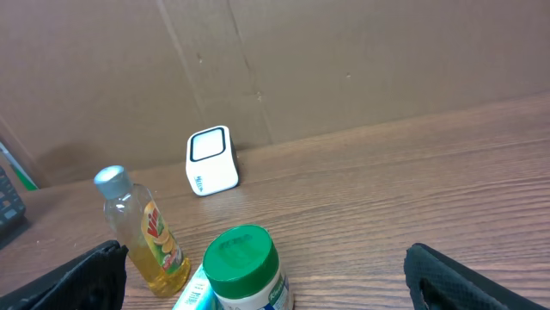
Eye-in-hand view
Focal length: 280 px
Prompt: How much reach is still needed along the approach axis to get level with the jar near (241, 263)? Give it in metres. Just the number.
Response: 0.105

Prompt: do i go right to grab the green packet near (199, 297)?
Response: no

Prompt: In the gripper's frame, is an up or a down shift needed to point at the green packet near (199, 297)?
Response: down

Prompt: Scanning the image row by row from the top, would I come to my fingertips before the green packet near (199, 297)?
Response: yes

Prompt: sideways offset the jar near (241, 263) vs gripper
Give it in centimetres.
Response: 2.7 left

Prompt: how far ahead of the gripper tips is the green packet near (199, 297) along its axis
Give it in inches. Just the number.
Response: 4.3

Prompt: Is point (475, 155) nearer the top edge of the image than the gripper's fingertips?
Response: yes

